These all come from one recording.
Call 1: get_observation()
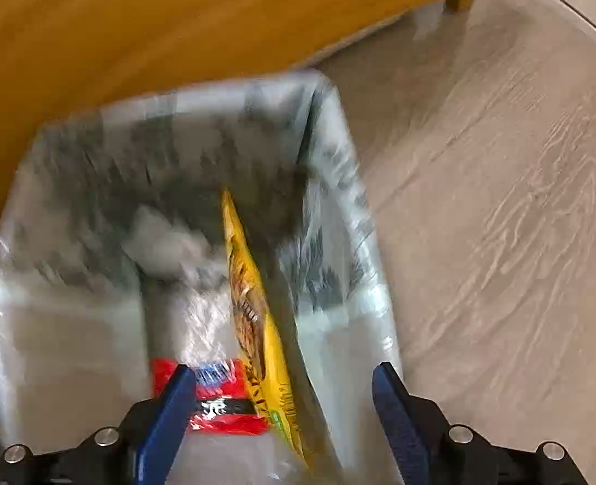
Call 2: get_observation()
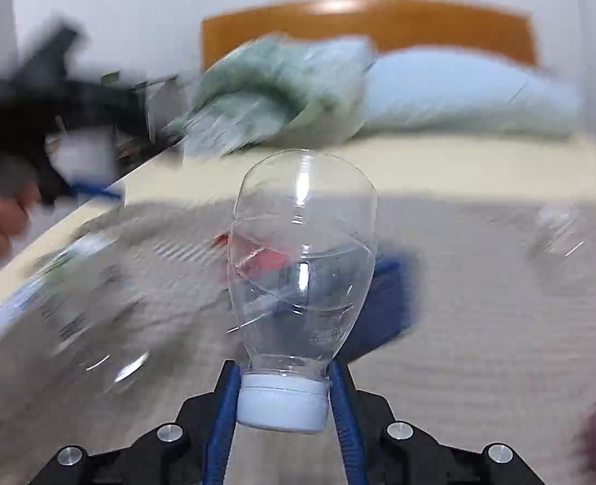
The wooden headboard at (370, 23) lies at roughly 1346 millimeters from the camera.
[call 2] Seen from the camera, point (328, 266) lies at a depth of 126 millimeters.
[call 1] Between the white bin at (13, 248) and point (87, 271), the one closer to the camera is the white bin at (13, 248).
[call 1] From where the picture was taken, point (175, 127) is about 187 millimeters away.
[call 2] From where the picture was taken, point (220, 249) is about 407 millimeters away.
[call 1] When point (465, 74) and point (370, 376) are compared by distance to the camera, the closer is point (370, 376).
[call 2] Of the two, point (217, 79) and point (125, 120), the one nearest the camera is point (125, 120).
